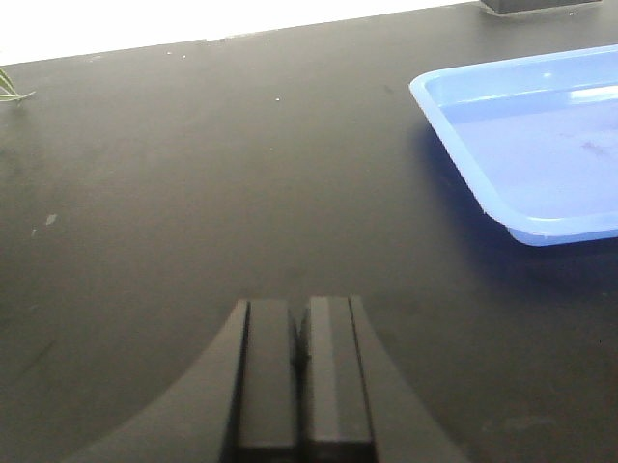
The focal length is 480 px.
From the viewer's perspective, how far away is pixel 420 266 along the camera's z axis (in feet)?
0.960

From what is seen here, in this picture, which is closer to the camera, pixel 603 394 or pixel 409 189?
pixel 603 394

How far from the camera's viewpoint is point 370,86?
53.1 cm

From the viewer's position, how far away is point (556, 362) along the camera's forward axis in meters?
0.230

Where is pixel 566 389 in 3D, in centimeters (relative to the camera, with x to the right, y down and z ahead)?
(12.3, 8.2, 21.9)

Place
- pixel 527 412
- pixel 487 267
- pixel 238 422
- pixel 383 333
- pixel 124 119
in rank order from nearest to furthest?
pixel 238 422 < pixel 527 412 < pixel 383 333 < pixel 487 267 < pixel 124 119

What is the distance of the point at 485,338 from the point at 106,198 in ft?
1.028

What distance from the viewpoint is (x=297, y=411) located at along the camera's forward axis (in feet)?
0.260

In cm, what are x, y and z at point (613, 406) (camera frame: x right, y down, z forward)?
(13.9, 8.6, 20.9)

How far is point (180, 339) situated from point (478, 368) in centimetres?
15.9

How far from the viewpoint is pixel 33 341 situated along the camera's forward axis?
0.281 meters

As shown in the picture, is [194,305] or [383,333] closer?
[383,333]

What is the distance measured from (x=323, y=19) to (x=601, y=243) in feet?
1.981

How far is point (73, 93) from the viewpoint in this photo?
630 mm

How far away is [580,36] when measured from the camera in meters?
0.581

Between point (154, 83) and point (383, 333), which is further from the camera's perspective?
point (154, 83)

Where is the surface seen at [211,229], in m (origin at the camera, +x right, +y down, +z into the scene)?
(-0.064, 0.013, 0.352)

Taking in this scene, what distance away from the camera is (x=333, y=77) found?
1.861 ft

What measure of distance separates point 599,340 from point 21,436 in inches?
11.32

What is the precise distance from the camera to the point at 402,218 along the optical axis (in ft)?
1.093

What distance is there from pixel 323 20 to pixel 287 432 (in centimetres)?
77.9

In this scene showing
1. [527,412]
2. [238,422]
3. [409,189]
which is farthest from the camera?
[409,189]

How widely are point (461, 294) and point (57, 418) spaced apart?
22.2 cm
